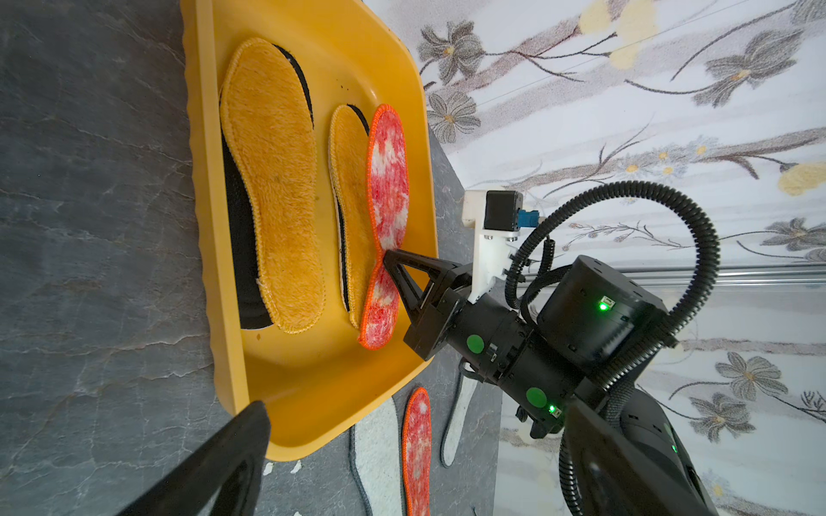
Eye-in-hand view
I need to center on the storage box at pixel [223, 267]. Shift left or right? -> left
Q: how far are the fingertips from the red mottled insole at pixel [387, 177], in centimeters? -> 23.0
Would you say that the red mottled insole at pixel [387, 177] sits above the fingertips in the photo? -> yes
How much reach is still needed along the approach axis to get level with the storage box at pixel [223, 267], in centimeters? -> 8.0
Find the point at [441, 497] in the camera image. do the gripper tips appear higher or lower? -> higher
